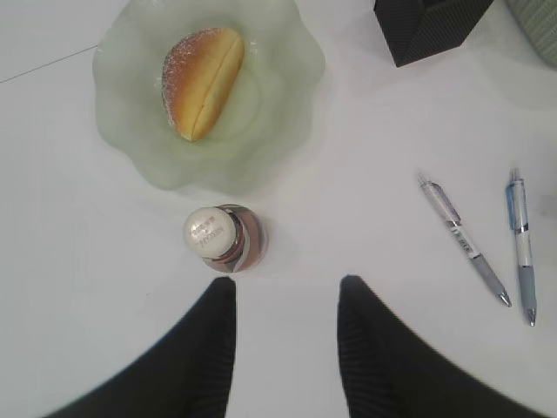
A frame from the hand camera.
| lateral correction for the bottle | 1.4 in to the left |
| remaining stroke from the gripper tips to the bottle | 5.5 in |
